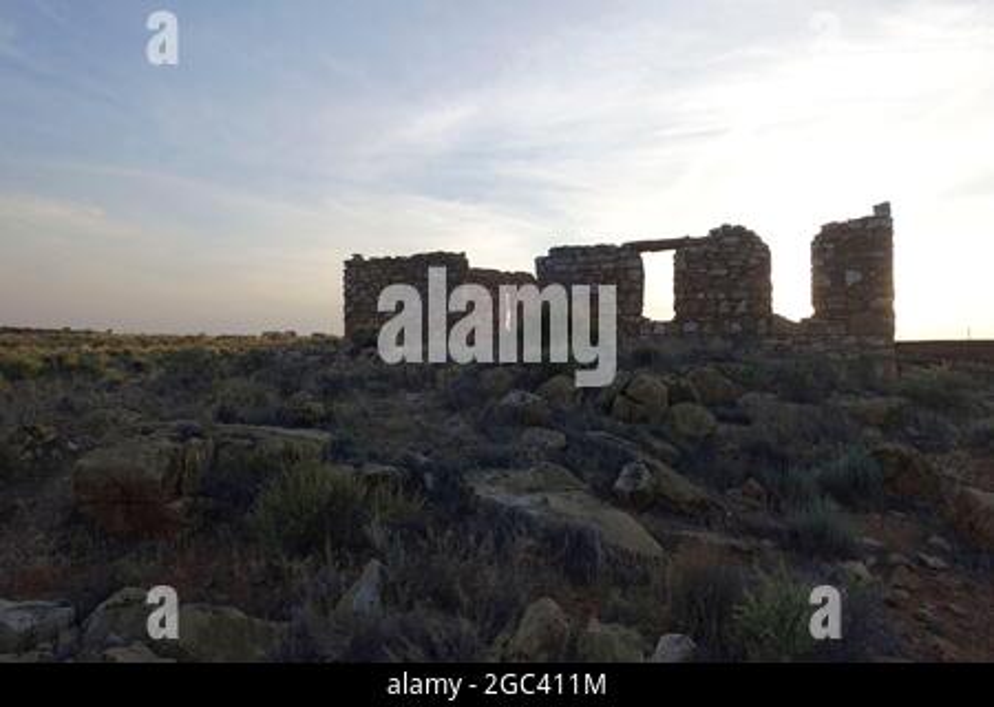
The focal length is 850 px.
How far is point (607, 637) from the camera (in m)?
3.91
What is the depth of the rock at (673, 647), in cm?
402.7
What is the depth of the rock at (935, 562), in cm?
621.3
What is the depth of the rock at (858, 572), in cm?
568.4
